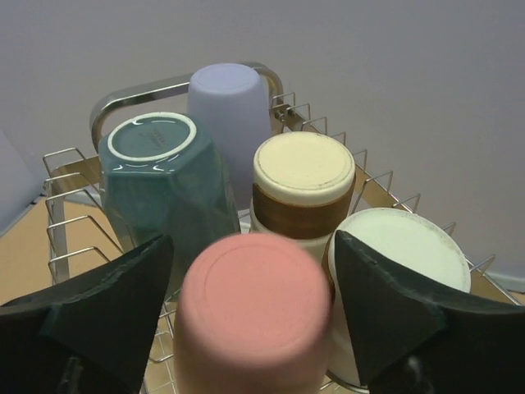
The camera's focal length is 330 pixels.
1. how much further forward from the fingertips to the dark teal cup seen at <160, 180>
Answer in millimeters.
I'd say 26 mm.
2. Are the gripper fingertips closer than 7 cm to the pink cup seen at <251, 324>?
Yes
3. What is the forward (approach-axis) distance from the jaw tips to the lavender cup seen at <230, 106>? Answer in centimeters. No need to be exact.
Estimated 11 cm.
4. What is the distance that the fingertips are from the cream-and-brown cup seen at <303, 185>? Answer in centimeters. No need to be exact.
5 cm.
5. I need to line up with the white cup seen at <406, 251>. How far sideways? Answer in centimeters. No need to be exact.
7 cm right to line up with the white cup seen at <406, 251>.
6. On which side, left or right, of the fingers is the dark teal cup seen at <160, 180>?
The dark teal cup seen at <160, 180>? left.
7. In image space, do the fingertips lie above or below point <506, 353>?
The fingertips appear above point <506, 353> in the photo.
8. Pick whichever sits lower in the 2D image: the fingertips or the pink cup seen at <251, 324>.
The pink cup seen at <251, 324> is lower in the 2D image.
